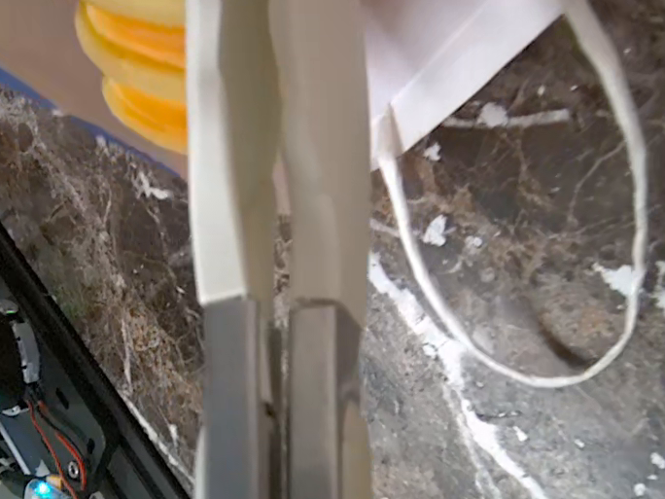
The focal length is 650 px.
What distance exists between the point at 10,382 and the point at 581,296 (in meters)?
0.32

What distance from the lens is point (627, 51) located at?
0.20 m

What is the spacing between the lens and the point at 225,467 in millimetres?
74

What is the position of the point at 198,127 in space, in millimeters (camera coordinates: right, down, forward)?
(-17, -13, 83)

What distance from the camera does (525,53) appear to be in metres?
0.22

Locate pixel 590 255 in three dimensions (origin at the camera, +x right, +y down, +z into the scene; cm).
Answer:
(7.8, 0.4, 20.7)

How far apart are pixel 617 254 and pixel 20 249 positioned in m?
0.35

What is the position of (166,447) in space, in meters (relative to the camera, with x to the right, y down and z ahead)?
(-0.090, 0.101, 0.337)

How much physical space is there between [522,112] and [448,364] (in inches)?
3.21

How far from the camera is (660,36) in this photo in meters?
0.20

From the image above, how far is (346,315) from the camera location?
0.08m

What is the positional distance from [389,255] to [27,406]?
0.27 m

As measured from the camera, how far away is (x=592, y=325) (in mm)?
207

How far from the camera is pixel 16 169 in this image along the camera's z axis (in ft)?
1.33

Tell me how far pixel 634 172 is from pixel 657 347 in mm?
48

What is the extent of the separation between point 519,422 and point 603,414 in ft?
0.09

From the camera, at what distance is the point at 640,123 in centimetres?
19.9

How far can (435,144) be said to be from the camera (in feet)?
0.78
